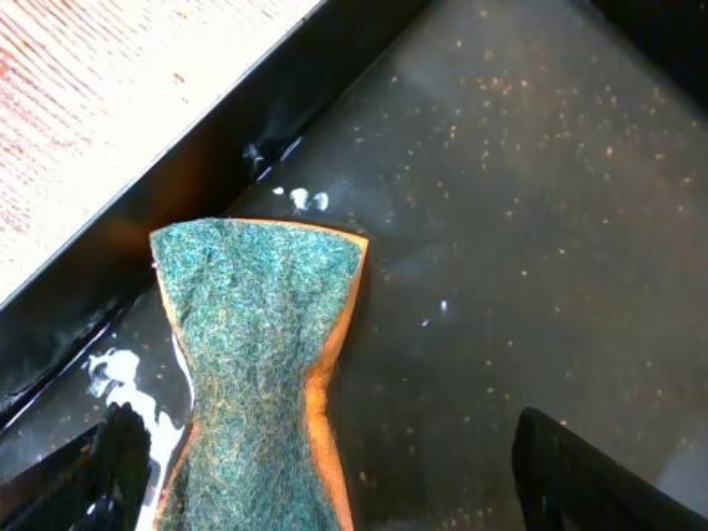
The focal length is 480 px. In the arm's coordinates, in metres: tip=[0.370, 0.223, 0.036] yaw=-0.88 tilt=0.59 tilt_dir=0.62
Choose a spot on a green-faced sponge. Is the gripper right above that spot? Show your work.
Green-faced sponge: at (260, 278)
Where the gripper would land: (320, 403)
Offset right in the image ≈ -0.014 m
Offset up in the image ≈ 0.033 m
Image right, in the arm's axes = (cos(yaw), sin(yaw)) = (cos(-0.88), sin(-0.88)) = (0.637, -0.771)
Image up, in the arm's axes = (-sin(yaw), cos(yaw)) = (0.771, 0.637)
Move = offset right · image right + offset up · image up = -0.014 · (0.637, -0.771) + 0.033 · (0.771, 0.637) = (0.017, 0.032) m
Target = tip + move = (0.370, 0.223) + (0.017, 0.032) = (0.387, 0.255) m
Distance to move = √(0.017² + 0.032²) = 0.036 m
Lined up (within 0.02 m)? 0.036 ≥ 0.02, so no
